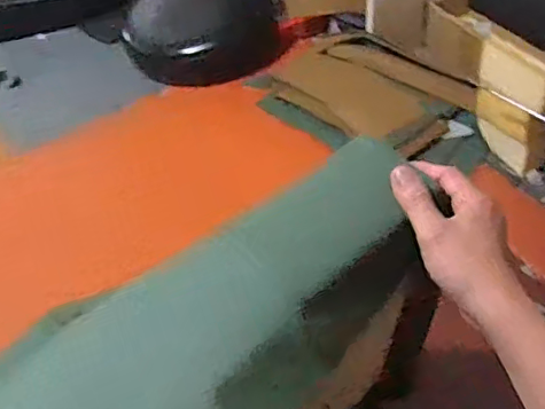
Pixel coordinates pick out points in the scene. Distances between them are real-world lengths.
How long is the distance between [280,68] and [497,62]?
1.569 ft

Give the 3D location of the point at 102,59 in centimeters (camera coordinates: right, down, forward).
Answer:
(-36.6, -32.2, 143.3)

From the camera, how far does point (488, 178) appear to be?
3.663 feet

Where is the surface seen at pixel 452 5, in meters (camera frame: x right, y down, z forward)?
(0.369, -0.409, 1.245)

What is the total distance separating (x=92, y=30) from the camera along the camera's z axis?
59.26 inches

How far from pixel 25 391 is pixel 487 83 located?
89.4 cm

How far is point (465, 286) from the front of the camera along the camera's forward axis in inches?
18.31

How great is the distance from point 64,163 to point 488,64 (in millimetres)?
808

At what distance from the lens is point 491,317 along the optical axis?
45.5 cm

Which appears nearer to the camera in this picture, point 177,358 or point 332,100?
point 177,358

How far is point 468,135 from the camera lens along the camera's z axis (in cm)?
112.9

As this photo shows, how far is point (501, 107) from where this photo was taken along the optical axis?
106.2cm

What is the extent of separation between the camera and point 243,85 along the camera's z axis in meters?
1.32

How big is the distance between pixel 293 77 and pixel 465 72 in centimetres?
36.0

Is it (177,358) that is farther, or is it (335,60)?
(335,60)

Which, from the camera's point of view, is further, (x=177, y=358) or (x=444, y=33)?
(x=444, y=33)

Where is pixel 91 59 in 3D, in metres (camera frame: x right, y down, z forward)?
(-0.391, -0.322, 1.437)

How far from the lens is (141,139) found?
127.8 cm

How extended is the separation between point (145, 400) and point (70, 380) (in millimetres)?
46

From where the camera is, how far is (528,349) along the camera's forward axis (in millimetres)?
441

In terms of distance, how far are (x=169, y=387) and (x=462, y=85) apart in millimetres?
910
